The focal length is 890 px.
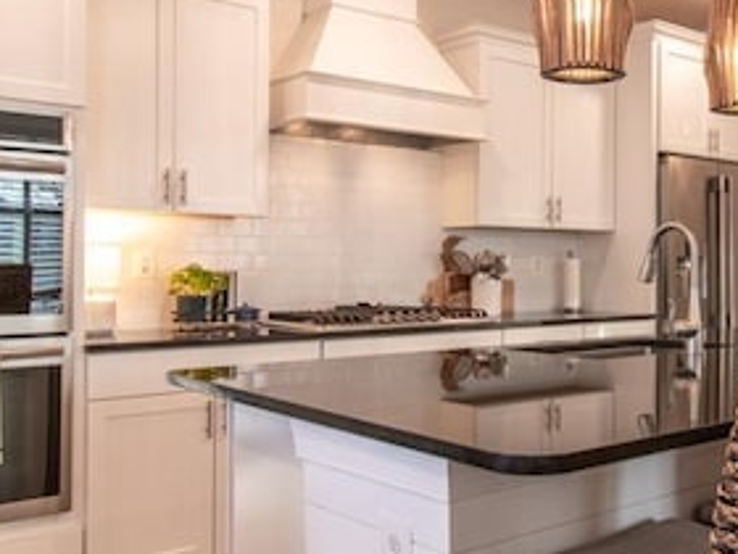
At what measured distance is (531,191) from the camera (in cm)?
482

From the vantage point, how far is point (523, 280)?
5156 millimetres

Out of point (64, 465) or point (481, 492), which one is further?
point (64, 465)

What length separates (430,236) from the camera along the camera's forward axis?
4.85 metres

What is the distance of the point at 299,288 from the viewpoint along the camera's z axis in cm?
441

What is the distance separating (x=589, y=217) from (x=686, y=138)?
753 mm

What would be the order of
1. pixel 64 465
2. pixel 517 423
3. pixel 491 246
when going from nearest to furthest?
pixel 517 423
pixel 64 465
pixel 491 246

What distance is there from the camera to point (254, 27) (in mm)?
3971

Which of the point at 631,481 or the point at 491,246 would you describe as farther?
the point at 491,246

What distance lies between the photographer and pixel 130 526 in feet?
10.9

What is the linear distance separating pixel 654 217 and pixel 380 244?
5.18 ft

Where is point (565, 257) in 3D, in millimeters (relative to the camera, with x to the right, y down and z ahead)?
(1196, -119, 5302)

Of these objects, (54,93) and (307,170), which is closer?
(54,93)

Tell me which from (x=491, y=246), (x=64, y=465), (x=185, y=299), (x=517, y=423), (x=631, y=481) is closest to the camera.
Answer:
(x=517, y=423)

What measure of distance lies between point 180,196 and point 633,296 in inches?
103

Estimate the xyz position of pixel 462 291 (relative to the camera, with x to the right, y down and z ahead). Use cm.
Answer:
(52, 8, 483)

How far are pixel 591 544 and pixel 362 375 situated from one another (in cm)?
70

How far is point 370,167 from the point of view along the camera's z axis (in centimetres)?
462

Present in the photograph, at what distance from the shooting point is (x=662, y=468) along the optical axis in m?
1.72

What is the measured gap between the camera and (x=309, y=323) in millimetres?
3965

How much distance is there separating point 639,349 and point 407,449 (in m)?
1.46

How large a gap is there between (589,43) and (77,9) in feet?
6.71

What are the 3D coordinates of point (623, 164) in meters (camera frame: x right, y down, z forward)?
(1.50, -0.66, 5.10)
